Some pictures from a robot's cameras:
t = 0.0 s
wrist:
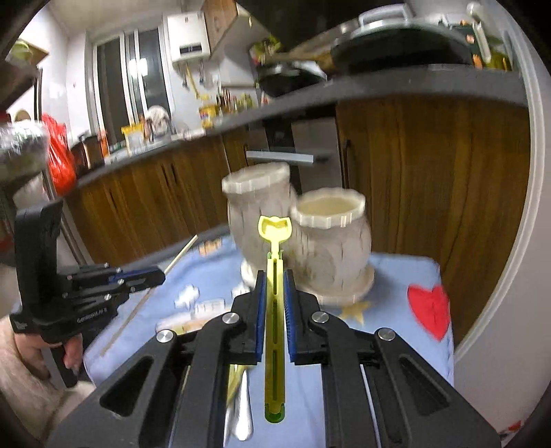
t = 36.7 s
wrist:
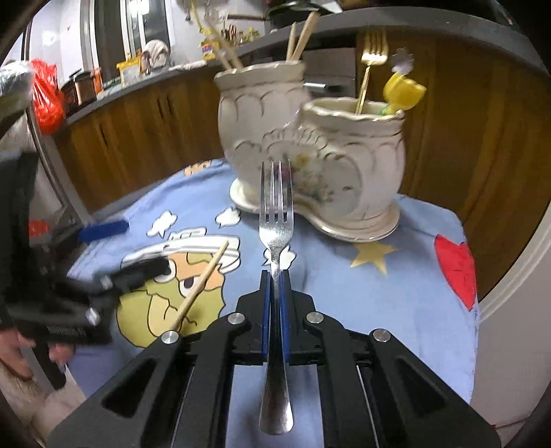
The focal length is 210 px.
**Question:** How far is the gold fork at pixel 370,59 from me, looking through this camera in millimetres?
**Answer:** 143

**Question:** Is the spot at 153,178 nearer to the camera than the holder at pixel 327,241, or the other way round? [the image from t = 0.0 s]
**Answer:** holder at pixel 327,241

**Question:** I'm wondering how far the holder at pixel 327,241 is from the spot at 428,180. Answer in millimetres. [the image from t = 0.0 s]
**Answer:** 270

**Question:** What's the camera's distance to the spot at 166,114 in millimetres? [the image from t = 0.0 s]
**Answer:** 1382

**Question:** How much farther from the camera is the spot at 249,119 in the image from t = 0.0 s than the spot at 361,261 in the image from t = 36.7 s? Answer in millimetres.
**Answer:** 614

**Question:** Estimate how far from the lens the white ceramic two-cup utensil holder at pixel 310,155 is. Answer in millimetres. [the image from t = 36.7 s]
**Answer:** 146

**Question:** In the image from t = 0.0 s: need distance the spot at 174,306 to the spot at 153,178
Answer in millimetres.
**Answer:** 1170

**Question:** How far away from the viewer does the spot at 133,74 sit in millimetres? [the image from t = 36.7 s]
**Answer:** 1046

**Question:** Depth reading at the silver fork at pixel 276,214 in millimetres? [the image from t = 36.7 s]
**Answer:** 148

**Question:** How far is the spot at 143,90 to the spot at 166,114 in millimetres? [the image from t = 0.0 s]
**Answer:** 493

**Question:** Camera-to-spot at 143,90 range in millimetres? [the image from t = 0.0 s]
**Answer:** 1398

